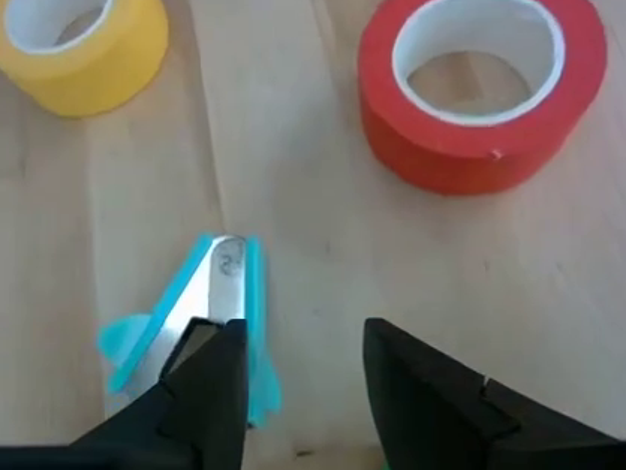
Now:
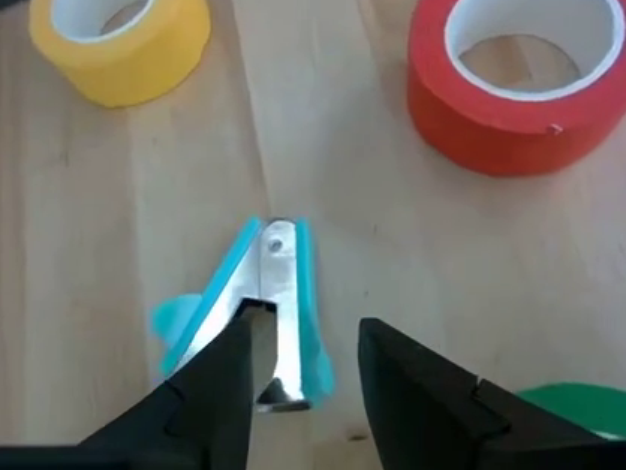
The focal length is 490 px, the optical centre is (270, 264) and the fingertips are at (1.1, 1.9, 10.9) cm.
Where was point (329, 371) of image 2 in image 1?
[277, 388]
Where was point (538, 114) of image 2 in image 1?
[480, 139]
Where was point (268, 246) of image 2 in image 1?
[219, 263]
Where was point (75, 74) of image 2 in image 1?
[30, 85]
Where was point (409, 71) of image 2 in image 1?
[359, 90]
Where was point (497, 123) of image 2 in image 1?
[440, 147]
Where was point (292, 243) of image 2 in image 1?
[242, 260]
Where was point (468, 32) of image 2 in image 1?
[418, 50]
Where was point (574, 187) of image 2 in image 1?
[521, 206]
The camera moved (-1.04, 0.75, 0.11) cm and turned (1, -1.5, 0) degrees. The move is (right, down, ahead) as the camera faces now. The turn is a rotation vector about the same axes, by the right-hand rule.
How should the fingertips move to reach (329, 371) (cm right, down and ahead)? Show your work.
In image 1: (277, 388)
Lens distortion: small
Corrected for the turn = (277, 388) rotated by (-1, 1.5, 0) degrees = (290, 397)
Shift in x = 290 - 329 = -39 px
Pixels from centre = 290 - 270 = 20 px
Depth = (focal length * move right - pixels from centre * move ahead) / shift = (490 * (-1.04) - 20 * 0.11) / (-39) = (-509.6 - 2.2) / (-39) = -511.8 / (-39) = 13.1 cm
Right of the camera = (x - centre x) * depth / focal length = (329 - 270) * 13.1 / 490 = 1.6 cm
Down from the camera = (y - centre y) * depth / focal length = (371 - 264) * 13.1 / 490 = 2.9 cm
From the fingertips = (right, down, depth) - fingertips = (1.6, 2.9, 13.1) - (1.1, 1.9, 10.9) = (0.5, 1.0, 2.2) cm
If I closed now, would that point be between the fingertips? no
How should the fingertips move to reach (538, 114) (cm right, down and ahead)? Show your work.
In image 1: (480, 139)
Lens distortion: small
Corrected for the turn = (480, 139) rotated by (-1, 1.5, 0) degrees = (494, 147)
Shift in x = 494 - 538 = -44 px
Pixels from centre = 494 - 270 = 224 px
Depth = (focal length * move right - pixels from centre * move ahead) / shift = (490 * (-1.04) - 224 * 0.11) / (-44) = (-509.6 - 24.64) / (-44) = -534.24 / (-44) = 12.1 cm
Right of the camera = (x - centre x) * depth / focal length = (538 - 270) * 12.1 / 490 = 6.6 cm
Down from the camera = (y - centre y) * depth / focal length = (114 - 264) * 12.1 / 490 = -3.7 cm
From the fingertips = (right, down, depth) - fingertips = (6.6, -3.7, 12.1) - (1.1, 1.9, 10.9) = (5.5, -5.6, 1.2) cm
If I closed now, would that point be between the fingertips? no
